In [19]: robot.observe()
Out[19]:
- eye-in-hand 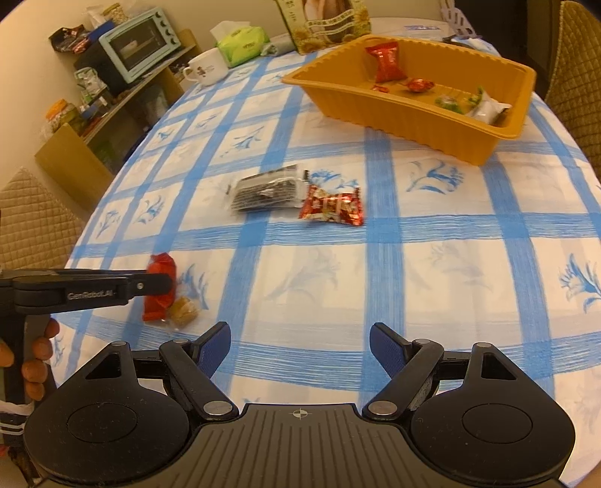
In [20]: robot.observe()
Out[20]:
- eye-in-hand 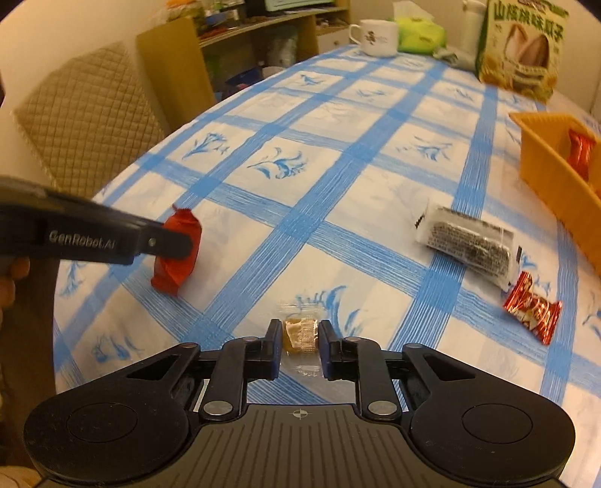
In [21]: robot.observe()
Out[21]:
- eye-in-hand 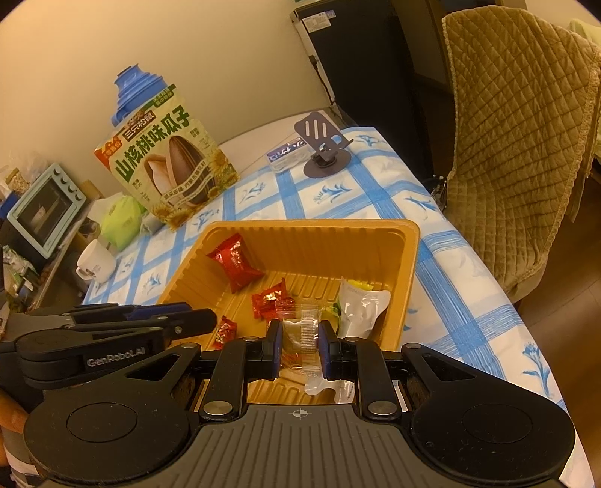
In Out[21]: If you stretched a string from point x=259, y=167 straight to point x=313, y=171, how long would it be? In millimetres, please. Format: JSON {"estimate_mm": 158}
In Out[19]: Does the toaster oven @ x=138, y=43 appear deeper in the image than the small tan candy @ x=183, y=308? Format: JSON {"estimate": true}
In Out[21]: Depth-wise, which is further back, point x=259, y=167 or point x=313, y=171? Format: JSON {"estimate": "point x=259, y=167"}
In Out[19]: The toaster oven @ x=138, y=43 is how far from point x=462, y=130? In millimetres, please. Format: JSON {"estimate_mm": 1457}
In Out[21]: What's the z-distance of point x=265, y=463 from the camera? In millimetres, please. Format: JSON {"estimate_mm": 41}
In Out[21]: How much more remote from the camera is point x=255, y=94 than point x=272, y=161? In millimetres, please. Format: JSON {"estimate_mm": 510}
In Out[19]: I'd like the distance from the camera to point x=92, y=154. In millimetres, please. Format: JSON {"estimate_mm": 718}
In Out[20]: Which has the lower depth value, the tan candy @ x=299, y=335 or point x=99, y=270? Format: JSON {"estimate": "tan candy @ x=299, y=335"}
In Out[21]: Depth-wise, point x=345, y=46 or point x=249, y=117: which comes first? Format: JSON {"estimate": "point x=345, y=46"}
